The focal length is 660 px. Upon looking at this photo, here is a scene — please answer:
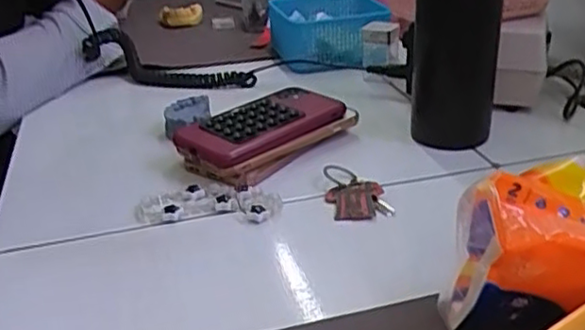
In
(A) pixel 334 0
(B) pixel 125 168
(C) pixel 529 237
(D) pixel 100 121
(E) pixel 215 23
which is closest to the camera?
(C) pixel 529 237

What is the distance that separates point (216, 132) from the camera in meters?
0.558

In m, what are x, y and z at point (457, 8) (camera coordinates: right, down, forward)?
(0.134, -0.127, 0.537)

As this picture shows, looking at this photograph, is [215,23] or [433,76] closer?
[433,76]

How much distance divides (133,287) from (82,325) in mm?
46

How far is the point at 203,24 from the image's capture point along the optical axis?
99.6cm

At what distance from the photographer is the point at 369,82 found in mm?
752

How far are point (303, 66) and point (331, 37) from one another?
0.198 feet

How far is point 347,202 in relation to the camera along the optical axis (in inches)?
19.38

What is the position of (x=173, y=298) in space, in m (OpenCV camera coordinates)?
(-0.088, 0.098, 0.492)

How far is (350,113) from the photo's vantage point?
0.609 m

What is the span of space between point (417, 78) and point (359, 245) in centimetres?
16.9

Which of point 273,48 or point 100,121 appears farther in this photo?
point 273,48

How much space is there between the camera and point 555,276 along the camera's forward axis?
11.88 inches

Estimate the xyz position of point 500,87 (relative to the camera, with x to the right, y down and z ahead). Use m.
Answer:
(0.189, -0.070, 0.601)

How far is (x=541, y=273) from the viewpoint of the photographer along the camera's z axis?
0.299m

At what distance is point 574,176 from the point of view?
0.341 meters

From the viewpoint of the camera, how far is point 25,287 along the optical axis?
1.571 feet

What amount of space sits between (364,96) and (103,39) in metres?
0.315

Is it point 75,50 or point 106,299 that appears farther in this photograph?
point 75,50

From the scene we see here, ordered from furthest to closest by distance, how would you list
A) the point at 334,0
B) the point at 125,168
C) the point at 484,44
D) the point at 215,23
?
1. the point at 215,23
2. the point at 334,0
3. the point at 125,168
4. the point at 484,44

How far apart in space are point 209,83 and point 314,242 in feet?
1.089

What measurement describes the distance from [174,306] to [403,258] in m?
0.177
